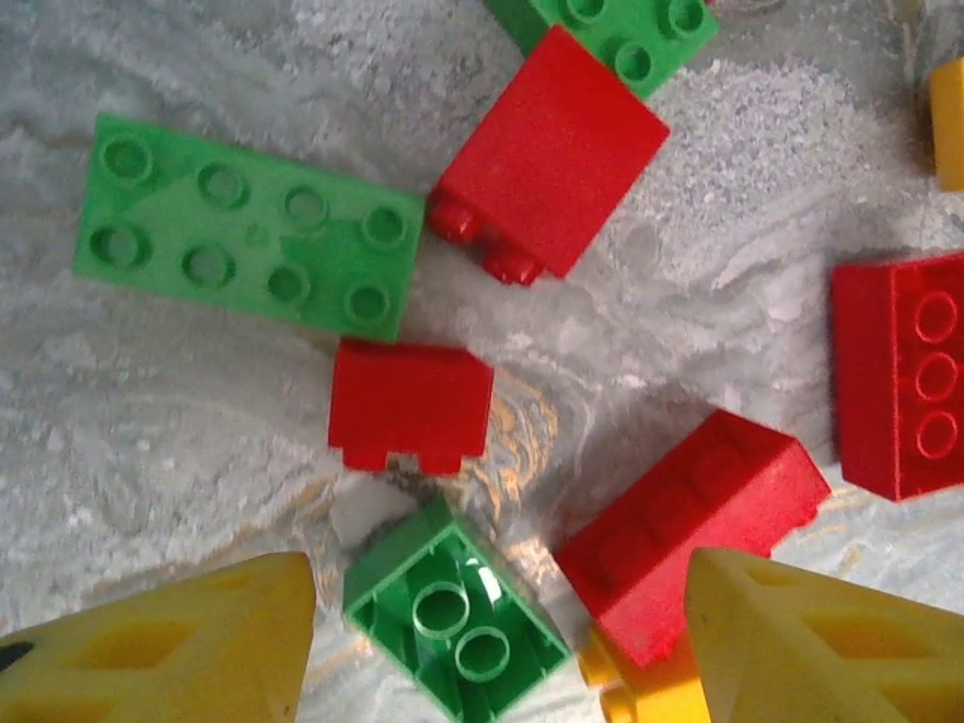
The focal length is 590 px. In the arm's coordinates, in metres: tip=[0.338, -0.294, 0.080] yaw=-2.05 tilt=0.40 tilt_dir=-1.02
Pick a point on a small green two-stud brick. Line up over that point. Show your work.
Small green two-stud brick: pixel (451, 624)
Spot straight below the gripper: (447, 476)
Gap right in the image ≈ -0.002 m
Gap up in the image ≈ -0.030 m
Image right, in the arm's axes = (cos(yaw), sin(yaw)) = (cos(-2.05), sin(-2.05)) = (-0.461, -0.887)
Image up, in the arm's axes = (-sin(yaw), cos(yaw)) = (0.887, -0.461)
Move = gap right × image right + gap up × image up = -0.002 × (-0.461, -0.887) + (-0.030) × (0.887, -0.461) = (-0.026, 0.016) m
Goal = tip + move = (0.338, -0.294) + (-0.026, 0.016) = (0.312, -0.278) m
Distance to move = √((-0.026)² + 0.016²) = 0.031 m
Lined up already (within 0.02 m)? 0.031 ≥ 0.02, so no
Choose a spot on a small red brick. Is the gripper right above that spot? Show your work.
Small red brick: pixel (410, 404)
Spot straight below the gripper: (447, 476)
Gap right in the image ≈ -0.012 m
Gap up in the image ≈ 0.024 m
Image right, in the arm's axes = (cos(yaw), sin(yaw)) = (cos(-2.05), sin(-2.05)) = (-0.461, -0.887)
Image up, in the arm's axes = (-sin(yaw), cos(yaw)) = (0.887, -0.461)
Move = gap right × image right + gap up × image up = -0.012 × (-0.461, -0.887) + 0.024 × (0.887, -0.461) = (0.027, 0.000) m
Goal = tip + move = (0.338, -0.294) + (0.027, 0.000) = (0.365, -0.294) m
Distance to move = √(0.027² + 0.000²) = 0.027 m
Lined up (within 0.02 m)? 0.027 ≥ 0.02, so no
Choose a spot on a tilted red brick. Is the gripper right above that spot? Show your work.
Tilted red brick: pixel (686, 527)
Spot straight below the gripper: (447, 476)
Gap right in the image ≈ 0.053 m
Gap up in the image ≈ -0.009 m
Image right, in the arm's axes = (cos(yaw), sin(yaw)) = (cos(-2.05), sin(-2.05)) = (-0.461, -0.887)
Image up, in the arm's axes = (-sin(yaw), cos(yaw)) = (0.887, -0.461)
Move = gap right × image right + gap up × image up = 0.053 × (-0.461, -0.887) + (-0.009) × (0.887, -0.461) = (-0.032, -0.043) m
Goal = tip + move = (0.338, -0.294) + (-0.032, -0.043) = (0.306, -0.337) m
Distance to move = √((-0.032)² + (-0.043)²) = 0.054 m
Lined up (within 0.02 m)? 0.054 ≥ 0.02, so no
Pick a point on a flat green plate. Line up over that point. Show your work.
Flat green plate: pixel (249, 228)
Spot straight below the gripper: (447, 476)
Gap right in the image ≈ -0.041 m
Gap up in the image ≈ 0.060 m
Image right, in the arm's axes = (cos(yaw), sin(yaw)) = (cos(-2.05), sin(-2.05)) = (-0.461, -0.887)
Image up, in the arm's axes = (-sin(yaw), cos(yaw)) = (0.887, -0.461)
Move = gap right × image right + gap up × image up = -0.041 × (-0.461, -0.887) + 0.060 × (0.887, -0.461) = (0.072, 0.009) m
Goal = tip + move = (0.338, -0.294) + (0.072, 0.009) = (0.410, -0.285) m
Distance to move = √(0.072² + 0.009²) = 0.073 m
Lined up already (within 0.02 m)? 0.073 ≥ 0.02, so no
